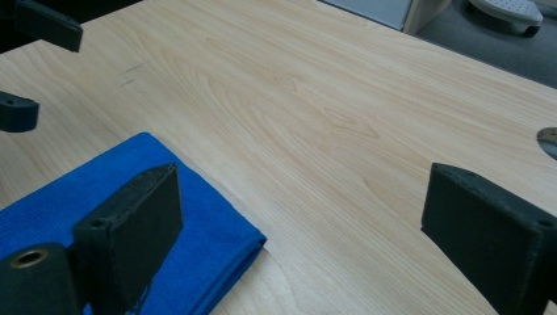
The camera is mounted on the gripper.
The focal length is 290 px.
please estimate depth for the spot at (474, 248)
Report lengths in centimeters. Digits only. 7.3
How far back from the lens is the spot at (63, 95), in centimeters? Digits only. 30.4
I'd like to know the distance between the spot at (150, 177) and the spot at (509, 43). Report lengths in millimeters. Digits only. 1864
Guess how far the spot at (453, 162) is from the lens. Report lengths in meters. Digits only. 0.246
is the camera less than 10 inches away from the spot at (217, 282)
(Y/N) Y
